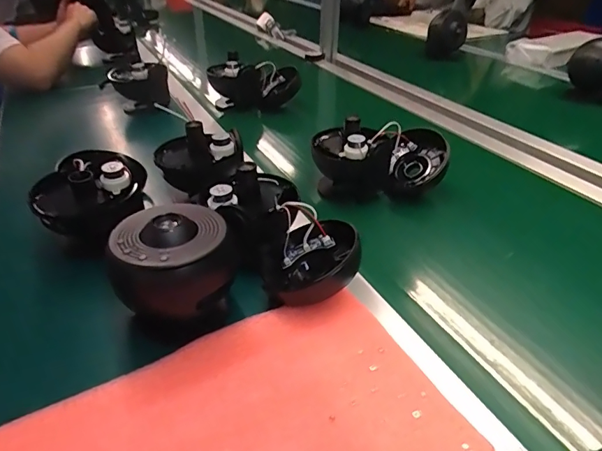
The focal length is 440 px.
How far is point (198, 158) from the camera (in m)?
0.575
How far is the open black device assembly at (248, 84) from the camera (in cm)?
92.8
